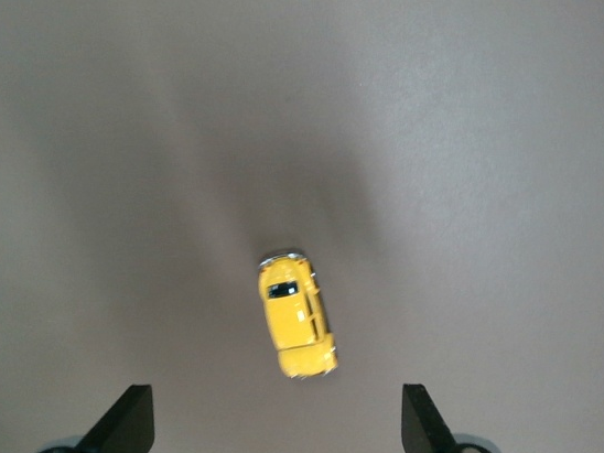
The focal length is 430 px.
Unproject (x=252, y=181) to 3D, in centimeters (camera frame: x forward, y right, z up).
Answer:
(33.2, -3.8, 3.5)

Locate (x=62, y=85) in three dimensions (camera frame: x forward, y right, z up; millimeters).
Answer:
(340, -191, 112)

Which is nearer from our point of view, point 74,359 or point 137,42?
point 137,42

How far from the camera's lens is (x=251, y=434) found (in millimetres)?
388

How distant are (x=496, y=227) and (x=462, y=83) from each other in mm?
105

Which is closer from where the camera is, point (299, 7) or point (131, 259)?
point (299, 7)

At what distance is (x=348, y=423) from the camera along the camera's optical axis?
0.368 m

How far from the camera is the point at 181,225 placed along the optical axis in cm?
35.0

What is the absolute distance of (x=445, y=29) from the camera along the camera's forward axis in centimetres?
28.5

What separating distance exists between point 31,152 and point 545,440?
0.486m

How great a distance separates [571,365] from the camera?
32.3 centimetres

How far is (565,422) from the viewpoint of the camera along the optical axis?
0.334 meters

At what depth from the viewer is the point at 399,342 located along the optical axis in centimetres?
34.2

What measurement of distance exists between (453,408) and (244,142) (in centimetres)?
27.3

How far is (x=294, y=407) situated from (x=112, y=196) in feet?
0.782

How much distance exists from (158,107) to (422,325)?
0.879ft

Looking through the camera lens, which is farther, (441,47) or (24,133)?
(24,133)

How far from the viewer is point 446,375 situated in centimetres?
34.2

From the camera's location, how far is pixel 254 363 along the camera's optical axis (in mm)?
369

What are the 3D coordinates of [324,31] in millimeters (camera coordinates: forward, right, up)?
(298, 16, 136)
